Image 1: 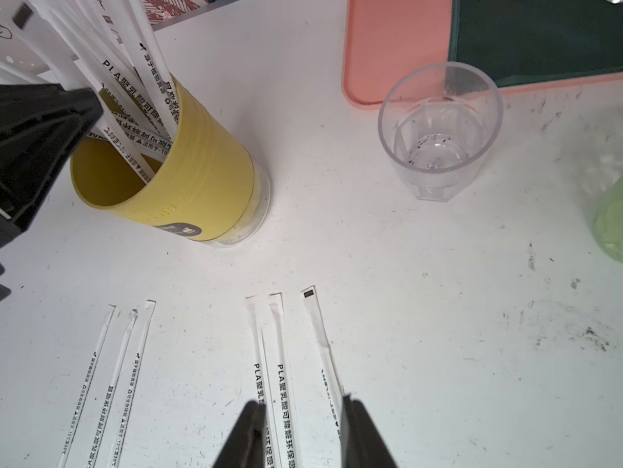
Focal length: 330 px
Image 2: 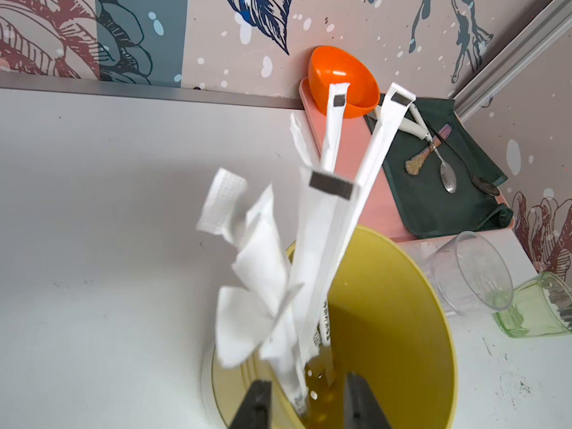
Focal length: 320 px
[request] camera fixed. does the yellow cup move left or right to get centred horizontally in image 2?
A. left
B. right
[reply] A. left
